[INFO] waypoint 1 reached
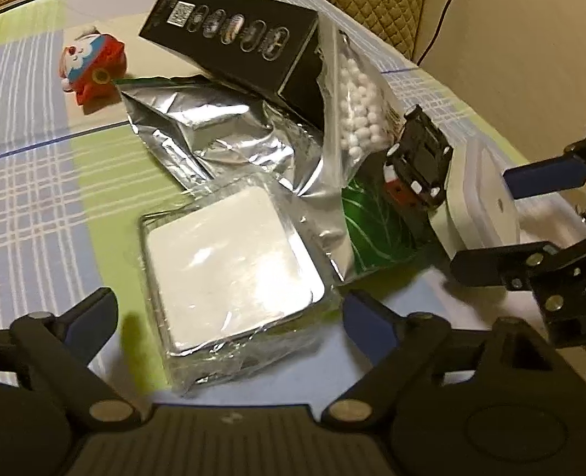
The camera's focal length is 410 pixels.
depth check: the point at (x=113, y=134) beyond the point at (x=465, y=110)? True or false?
false

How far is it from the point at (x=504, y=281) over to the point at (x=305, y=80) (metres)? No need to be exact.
0.12

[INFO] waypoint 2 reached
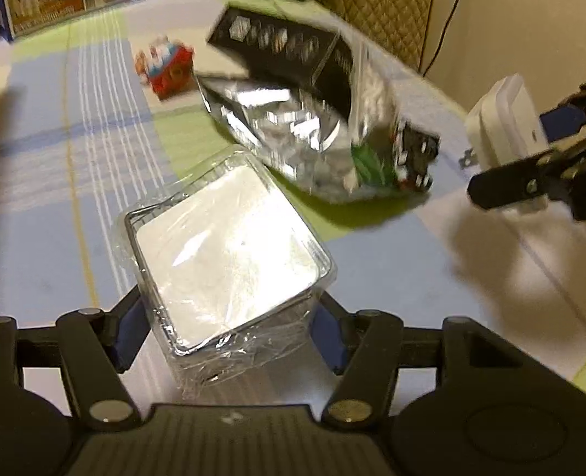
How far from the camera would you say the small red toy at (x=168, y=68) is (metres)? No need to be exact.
0.32

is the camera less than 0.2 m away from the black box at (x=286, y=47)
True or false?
false

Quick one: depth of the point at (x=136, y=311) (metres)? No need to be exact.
0.12

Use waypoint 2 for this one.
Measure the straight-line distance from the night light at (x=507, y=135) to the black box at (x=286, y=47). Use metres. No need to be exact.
0.18

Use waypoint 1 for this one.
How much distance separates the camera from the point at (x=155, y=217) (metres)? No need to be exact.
0.17

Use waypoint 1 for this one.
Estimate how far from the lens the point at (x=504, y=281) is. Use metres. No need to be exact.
0.16

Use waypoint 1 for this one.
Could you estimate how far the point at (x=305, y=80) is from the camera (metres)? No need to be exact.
0.17

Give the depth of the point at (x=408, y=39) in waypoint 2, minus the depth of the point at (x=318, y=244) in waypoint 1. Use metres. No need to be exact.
0.74

